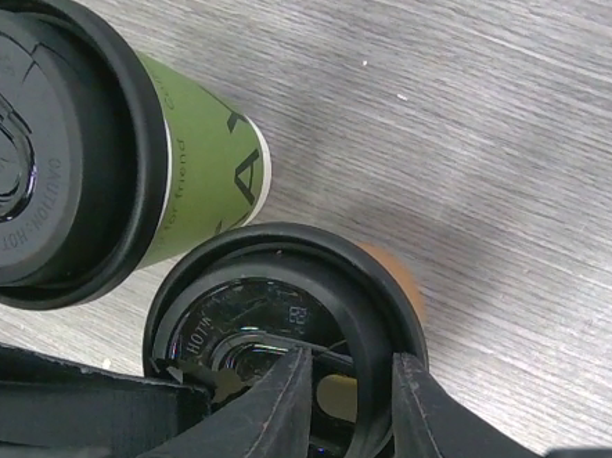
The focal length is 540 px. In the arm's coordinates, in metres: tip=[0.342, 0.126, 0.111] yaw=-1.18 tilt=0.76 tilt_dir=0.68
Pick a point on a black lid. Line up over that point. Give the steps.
Black lid: pixel (20, 148)
Where the gripper would land: (349, 366)
Error right in the image ≈ -0.080 m
Error up in the image ≈ 0.058 m
Image right, in the arm's axes = (cos(yaw), sin(yaw)) = (cos(-1.18), sin(-1.18)) = (0.381, -0.925)
Image up, in the arm's axes = (-sin(yaw), cos(yaw)) = (0.925, 0.381)
Move = error right × image right + error up × image up = -0.080 × (0.381, -0.925) + 0.058 × (0.925, 0.381) = (0.023, 0.096) m
New position = tip + move = (0.342, 0.126) + (0.023, 0.096) = (0.365, 0.222) m
Distance to move = √(0.023² + 0.096²) = 0.099 m
Lined up before the move (within 0.02 m)? 0.099 ≥ 0.02, so no
